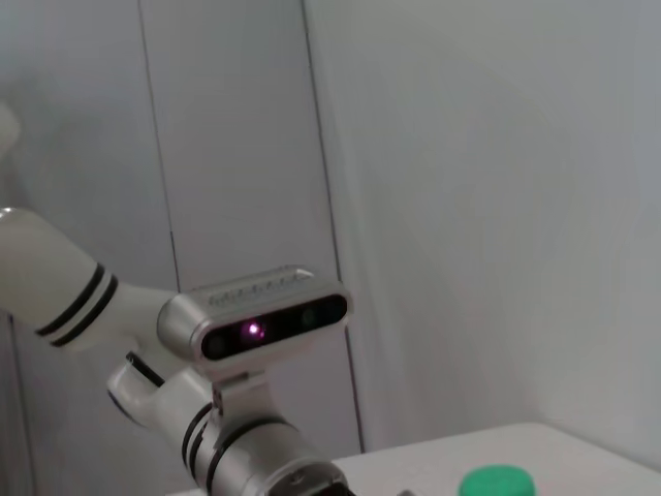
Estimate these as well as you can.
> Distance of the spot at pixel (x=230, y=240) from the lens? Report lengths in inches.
That's 46.1 inches.
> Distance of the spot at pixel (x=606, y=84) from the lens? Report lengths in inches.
That's 24.1 inches.
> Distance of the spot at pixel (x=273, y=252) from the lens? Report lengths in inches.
That's 47.5 inches.
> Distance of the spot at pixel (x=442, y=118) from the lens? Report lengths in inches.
That's 34.8 inches.
